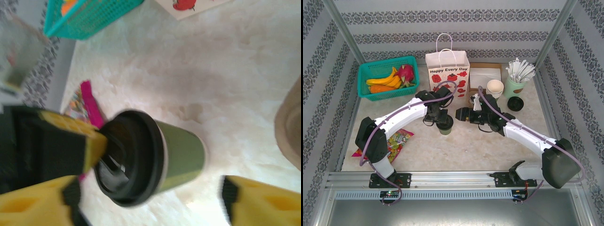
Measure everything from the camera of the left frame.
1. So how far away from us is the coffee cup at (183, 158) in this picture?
17.4 centimeters
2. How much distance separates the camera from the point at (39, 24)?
58.9 centimeters
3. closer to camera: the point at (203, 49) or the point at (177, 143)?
the point at (177, 143)
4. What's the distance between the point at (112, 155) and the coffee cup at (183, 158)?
6.6 centimeters
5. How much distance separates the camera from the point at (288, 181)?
17.2 centimeters
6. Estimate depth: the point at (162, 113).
29.6 centimeters
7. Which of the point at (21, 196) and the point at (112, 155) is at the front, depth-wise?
the point at (21, 196)
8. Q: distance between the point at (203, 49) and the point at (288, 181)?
18.7 centimeters
